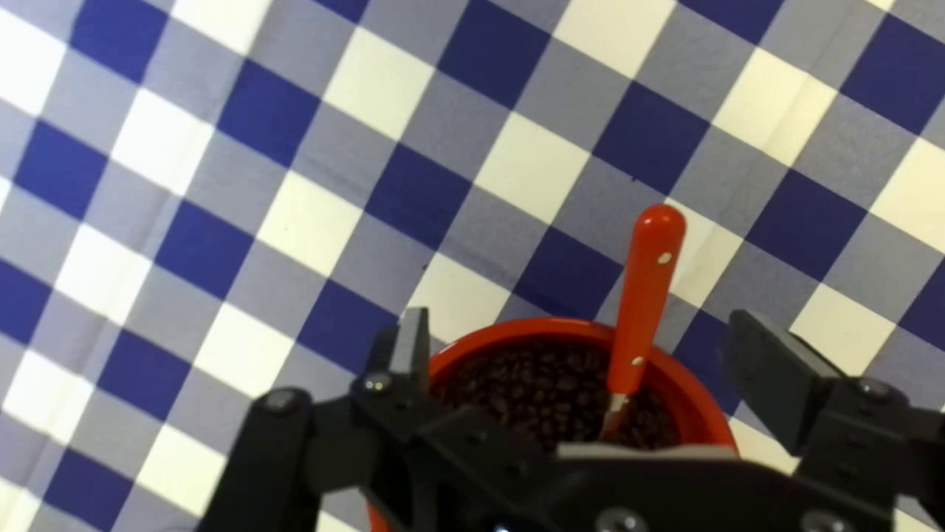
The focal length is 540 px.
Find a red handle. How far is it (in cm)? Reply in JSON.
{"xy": [661, 222], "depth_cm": 17.5}
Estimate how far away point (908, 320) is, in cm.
27.7
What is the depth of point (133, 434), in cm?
31.9
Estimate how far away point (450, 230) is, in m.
0.288
